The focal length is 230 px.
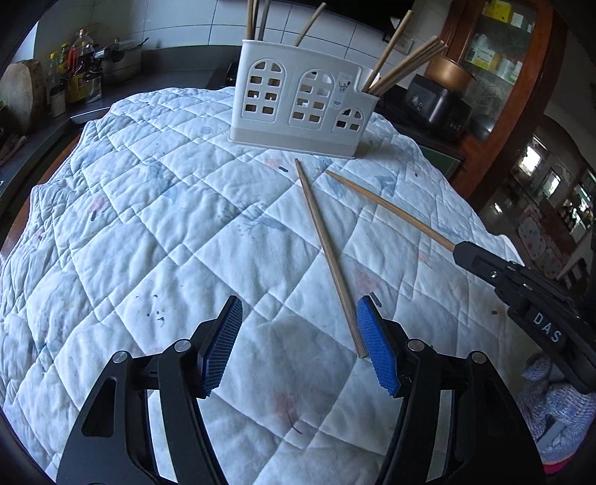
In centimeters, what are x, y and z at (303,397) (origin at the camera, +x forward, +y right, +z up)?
(11.7, 0.2, -9.5)

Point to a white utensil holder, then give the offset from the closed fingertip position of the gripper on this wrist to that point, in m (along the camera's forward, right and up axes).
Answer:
(298,108), offset (0.127, -0.003, 0.202)

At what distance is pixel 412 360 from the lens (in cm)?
6.8

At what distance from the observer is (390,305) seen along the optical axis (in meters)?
0.18

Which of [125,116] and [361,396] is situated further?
[125,116]

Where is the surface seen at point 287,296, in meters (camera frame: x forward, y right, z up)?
(0.162, -0.009, -0.039)

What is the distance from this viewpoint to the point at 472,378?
0.164 ft

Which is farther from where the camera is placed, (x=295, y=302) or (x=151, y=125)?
(x=151, y=125)

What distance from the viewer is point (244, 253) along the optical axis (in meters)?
0.18

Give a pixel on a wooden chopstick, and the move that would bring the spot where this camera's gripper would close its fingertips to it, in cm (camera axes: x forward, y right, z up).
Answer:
(387, 207), offset (13.2, 10.6, 7.5)

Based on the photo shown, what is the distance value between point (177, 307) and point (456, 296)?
26.1cm

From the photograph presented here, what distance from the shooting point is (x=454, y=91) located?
2.228 ft

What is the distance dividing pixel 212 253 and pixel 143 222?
0.247 feet

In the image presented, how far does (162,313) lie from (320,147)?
0.928 feet

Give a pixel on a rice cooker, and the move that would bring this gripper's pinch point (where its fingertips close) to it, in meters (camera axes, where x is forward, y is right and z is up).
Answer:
(440, 101), offset (0.574, 0.589, 0.625)

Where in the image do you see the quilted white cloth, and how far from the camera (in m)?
[149, 231], 0.165 m

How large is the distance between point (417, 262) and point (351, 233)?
8.1 centimetres

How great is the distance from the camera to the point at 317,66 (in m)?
0.21

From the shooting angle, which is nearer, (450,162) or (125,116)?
(125,116)

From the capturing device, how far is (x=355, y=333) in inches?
5.95

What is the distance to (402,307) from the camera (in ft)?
0.59
